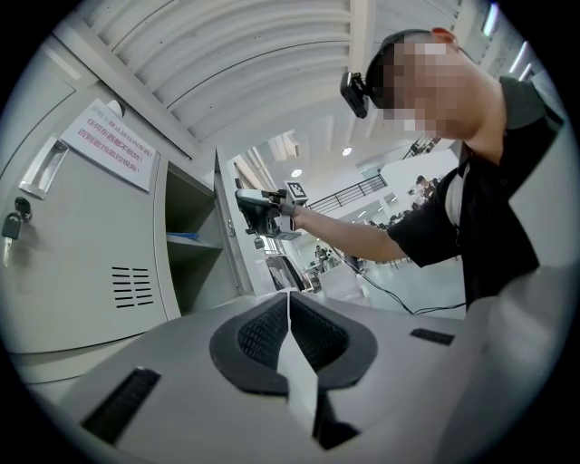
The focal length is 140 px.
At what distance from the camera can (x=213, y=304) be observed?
49.1cm

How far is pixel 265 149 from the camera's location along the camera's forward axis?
13.715ft

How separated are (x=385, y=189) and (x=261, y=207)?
807.4cm

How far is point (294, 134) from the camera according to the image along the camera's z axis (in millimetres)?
4031

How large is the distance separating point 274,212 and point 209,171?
4.655ft

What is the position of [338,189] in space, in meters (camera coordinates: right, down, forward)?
(2.485, -1.998, 6.572)

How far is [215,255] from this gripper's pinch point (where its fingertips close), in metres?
0.52

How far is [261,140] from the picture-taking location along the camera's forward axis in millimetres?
1216

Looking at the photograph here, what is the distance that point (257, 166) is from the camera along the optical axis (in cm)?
454.8

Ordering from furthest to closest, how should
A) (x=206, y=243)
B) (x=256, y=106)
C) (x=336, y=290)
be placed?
(x=336, y=290), (x=256, y=106), (x=206, y=243)

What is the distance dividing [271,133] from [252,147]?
0.24 metres

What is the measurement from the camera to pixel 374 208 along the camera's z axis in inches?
251.58

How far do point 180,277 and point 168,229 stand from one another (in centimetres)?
28.0

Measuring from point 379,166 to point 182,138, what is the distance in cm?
842.6

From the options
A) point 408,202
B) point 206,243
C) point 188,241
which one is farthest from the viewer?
point 408,202

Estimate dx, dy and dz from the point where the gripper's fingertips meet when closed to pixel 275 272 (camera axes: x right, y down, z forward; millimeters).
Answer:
(-242, 648, 2041)

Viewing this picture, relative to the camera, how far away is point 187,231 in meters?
0.59

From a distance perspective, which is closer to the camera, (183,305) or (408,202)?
(183,305)

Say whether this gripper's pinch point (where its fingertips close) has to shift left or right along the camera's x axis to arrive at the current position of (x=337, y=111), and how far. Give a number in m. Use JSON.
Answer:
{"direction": "right", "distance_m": 0.488}

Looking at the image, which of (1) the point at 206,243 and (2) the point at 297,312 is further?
(1) the point at 206,243

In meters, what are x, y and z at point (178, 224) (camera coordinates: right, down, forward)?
(-0.577, -0.025, 0.602)

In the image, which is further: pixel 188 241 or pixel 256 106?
pixel 256 106

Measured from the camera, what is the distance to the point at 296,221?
0.36m

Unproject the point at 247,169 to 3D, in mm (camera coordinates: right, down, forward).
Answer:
(-1379, -2000, 4222)

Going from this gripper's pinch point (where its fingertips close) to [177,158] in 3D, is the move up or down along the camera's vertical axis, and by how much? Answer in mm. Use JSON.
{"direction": "up", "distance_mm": 692}

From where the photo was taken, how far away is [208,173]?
134.9cm
